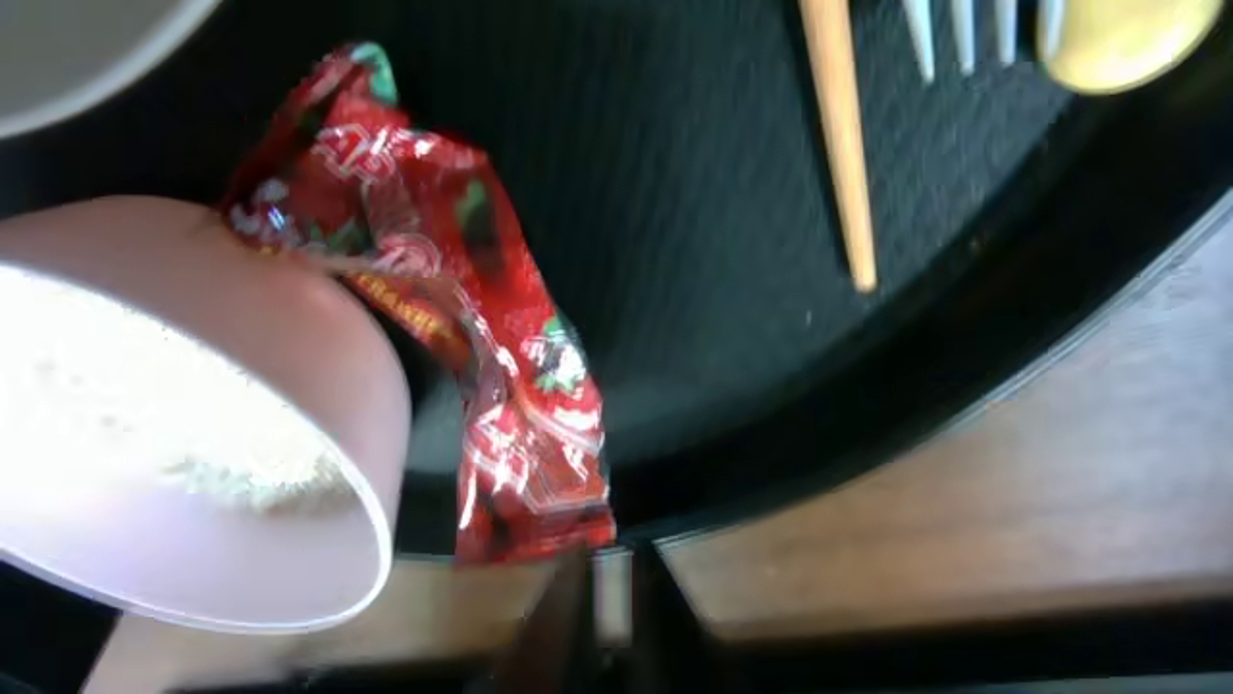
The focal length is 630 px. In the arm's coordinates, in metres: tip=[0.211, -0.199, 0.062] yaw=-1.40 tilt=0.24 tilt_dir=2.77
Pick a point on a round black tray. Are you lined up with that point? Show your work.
Round black tray: at (773, 330)
Going straight down, the gripper lands at: (651, 315)
Offset right in the image ≈ 0.029 m
Offset up in the image ≈ -0.002 m
Image right, in the arm's axes = (cos(yaw), sin(yaw)) = (cos(-1.40), sin(-1.40)) = (0.170, -0.985)
Image up, in the arm's axes = (-sin(yaw), cos(yaw)) = (0.985, 0.170)
Move = offset right * image right + offset up * image up = 0.029 * (0.170, -0.985) + (-0.002) * (0.985, 0.170) = (0.003, -0.029) m
Goal = tip + move = (0.211, -0.199) + (0.003, -0.029) = (0.214, -0.228) m
Distance to move = sqrt(0.003^2 + (-0.029)^2) = 0.029 m
Lined up (within 0.02 m)? 0.029 >= 0.02, so no
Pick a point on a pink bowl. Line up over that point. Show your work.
Pink bowl: at (293, 398)
Going straight down, the gripper lands at: (651, 315)
Offset right in the image ≈ -0.059 m
Offset up in the image ≈ 0.008 m (measured in the arm's xy plane; from this camera angle, the point appears below the landing spot)
Image right, in the arm's axes = (cos(yaw), sin(yaw)) = (cos(-1.40), sin(-1.40)) = (0.170, -0.985)
Image up, in the arm's axes = (-sin(yaw), cos(yaw)) = (0.985, 0.170)
Move = offset right * image right + offset up * image up = -0.059 * (0.170, -0.985) + 0.008 * (0.985, 0.170) = (-0.002, 0.059) m
Goal = tip + move = (0.211, -0.199) + (-0.002, 0.059) = (0.209, -0.140) m
Distance to move = sqrt((-0.002)^2 + 0.059^2) = 0.059 m
Lined up before moving (within 0.02 m)? 0.059 >= 0.02, so no
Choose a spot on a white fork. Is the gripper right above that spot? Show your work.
White fork: at (958, 29)
Going straight down, the gripper lands at: (651, 315)
Offset right in the image ≈ 0.048 m
Offset up in the image ≈ 0.064 m
Image right, in the arm's axes = (cos(yaw), sin(yaw)) = (cos(-1.40), sin(-1.40)) = (0.170, -0.985)
Image up, in the arm's axes = (-sin(yaw), cos(yaw)) = (0.985, 0.170)
Move = offset right * image right + offset up * image up = 0.048 * (0.170, -0.985) + 0.064 * (0.985, 0.170) = (0.071, -0.036) m
Goal = tip + move = (0.211, -0.199) + (0.071, -0.036) = (0.282, -0.235) m
Distance to move = sqrt(0.071^2 + (-0.036)^2) = 0.080 m
Lined up (within 0.02 m)? 0.080 >= 0.02, so no
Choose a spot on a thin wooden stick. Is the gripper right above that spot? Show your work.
Thin wooden stick: at (837, 133)
Going straight down, the gripper lands at: (651, 315)
Offset right in the image ≈ 0.032 m
Offset up in the image ≈ 0.046 m
Image right, in the arm's axes = (cos(yaw), sin(yaw)) = (cos(-1.40), sin(-1.40)) = (0.170, -0.985)
Image up, in the arm's axes = (-sin(yaw), cos(yaw)) = (0.985, 0.170)
Move = offset right * image right + offset up * image up = 0.032 * (0.170, -0.985) + 0.046 * (0.985, 0.170) = (0.051, -0.024) m
Goal = tip + move = (0.211, -0.199) + (0.051, -0.024) = (0.262, -0.223) m
Distance to move = sqrt(0.051^2 + (-0.024)^2) = 0.056 m
Lined up (within 0.02 m)? 0.056 >= 0.02, so no
